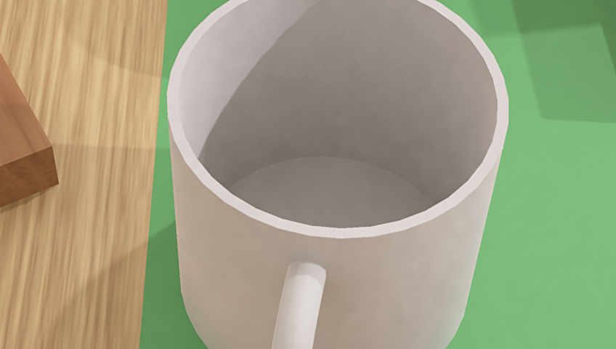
Judging from the image, how far is the surface at (409, 209) from the surface at (551, 334)?
1: 6.1 centimeters 2: 8.8 centimeters
1
Depth order question: does the surface at (330, 158) come after the surface at (479, 88) going away from the camera?
1: No 2: Yes
2
Checking: how far is the surface at (409, 209) from my camera right now?
1: 85.0 centimeters 2: 45.6 centimeters
2
The surface at (348, 130) — depth?
1: 68.9 centimeters 2: 104.2 centimeters 3: 45.6 centimeters 4: 30.2 centimeters
3
What's the z-distance of the surface at (551, 334) from the camera?
1: 179.0 centimeters 2: 88.2 centimeters 3: 43.5 centimeters
3
the depth at the surface at (28, 114)?
1: 10.5 centimeters 2: 5.0 centimeters 3: 45.4 centimeters 4: 21.8 centimeters
3
Quick one: depth of the surface at (384, 190)?
1: 11.4 centimeters 2: 5.6 centimeters 3: 22.9 centimeters 4: 46.0 centimeters
4
If you stretched a string from the surface at (348, 130) straight to the surface at (28, 114), how long would it be?
1: 2.8 centimeters 2: 5.3 centimeters 3: 10.3 centimeters 4: 1.4 centimeters
3
